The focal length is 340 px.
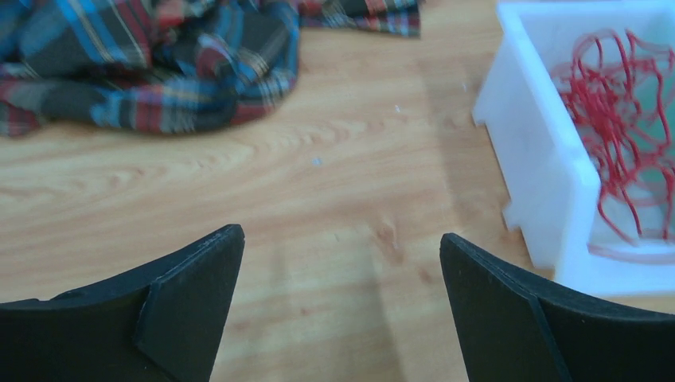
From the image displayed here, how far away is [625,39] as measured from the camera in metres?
0.23

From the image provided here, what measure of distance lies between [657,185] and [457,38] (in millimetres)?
201

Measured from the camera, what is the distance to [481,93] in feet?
0.87

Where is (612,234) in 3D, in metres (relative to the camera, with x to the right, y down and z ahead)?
(0.174, 0.026, 0.220)

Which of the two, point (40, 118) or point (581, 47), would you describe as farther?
point (40, 118)

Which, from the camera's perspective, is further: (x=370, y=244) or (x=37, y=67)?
(x=37, y=67)

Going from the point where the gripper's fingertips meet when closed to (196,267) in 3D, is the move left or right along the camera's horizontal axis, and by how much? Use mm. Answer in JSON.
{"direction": "left", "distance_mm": 44}

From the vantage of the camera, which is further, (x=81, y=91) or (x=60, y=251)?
(x=81, y=91)

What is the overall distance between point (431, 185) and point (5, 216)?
29.6 cm

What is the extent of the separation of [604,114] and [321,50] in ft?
0.76

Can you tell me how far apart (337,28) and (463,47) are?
0.402 feet

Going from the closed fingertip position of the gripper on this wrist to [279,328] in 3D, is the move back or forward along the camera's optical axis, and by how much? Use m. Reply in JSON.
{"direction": "forward", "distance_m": 0.047}

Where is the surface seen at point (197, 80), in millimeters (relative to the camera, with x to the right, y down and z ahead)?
(-111, -86, 259)

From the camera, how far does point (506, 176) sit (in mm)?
238

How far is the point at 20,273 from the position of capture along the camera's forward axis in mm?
214

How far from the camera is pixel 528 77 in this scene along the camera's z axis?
0.19m

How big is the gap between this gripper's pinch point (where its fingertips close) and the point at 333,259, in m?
0.07

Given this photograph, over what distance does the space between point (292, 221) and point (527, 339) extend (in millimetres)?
170

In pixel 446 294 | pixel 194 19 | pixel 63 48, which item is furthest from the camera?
pixel 194 19

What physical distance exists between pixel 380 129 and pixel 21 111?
27.2 centimetres

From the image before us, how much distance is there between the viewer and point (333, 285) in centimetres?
20.8

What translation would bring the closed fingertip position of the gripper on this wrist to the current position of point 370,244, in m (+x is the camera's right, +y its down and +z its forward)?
(0.018, 0.014, 0.072)

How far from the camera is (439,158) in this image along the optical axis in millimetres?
255

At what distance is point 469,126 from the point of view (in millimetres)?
271

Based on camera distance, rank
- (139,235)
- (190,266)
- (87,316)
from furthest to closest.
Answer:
(139,235) → (190,266) → (87,316)

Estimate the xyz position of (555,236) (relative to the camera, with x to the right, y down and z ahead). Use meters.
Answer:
(0.114, 0.023, 0.184)

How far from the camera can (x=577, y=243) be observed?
163 mm
